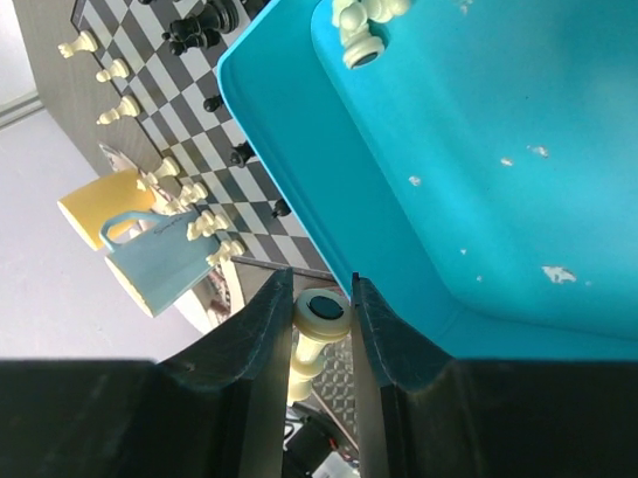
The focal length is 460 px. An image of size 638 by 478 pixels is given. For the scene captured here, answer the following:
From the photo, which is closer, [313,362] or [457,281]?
[313,362]

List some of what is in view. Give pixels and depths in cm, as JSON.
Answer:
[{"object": "black chessmen", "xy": [195, 25], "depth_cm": 21.7}]

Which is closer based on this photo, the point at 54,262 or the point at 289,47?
the point at 289,47

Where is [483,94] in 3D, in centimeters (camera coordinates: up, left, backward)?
(5.5, -6.2, -16.8)

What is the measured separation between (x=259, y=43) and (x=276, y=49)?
0.02 meters

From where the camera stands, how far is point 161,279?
0.47 metres

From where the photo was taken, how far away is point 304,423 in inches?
29.34

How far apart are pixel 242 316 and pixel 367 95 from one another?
0.15 metres

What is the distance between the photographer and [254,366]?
72 millimetres

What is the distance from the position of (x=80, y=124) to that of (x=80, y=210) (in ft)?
0.72

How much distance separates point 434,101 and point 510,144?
3.6 centimetres

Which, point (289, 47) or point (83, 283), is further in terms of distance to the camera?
point (83, 283)

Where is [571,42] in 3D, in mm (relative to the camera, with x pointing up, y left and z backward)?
(60, -77, -135)

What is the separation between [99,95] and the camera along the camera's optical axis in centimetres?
54.8

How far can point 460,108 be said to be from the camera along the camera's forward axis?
180mm

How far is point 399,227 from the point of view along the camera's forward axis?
0.25 m

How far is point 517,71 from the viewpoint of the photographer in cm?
15.3

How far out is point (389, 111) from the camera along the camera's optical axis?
0.689ft
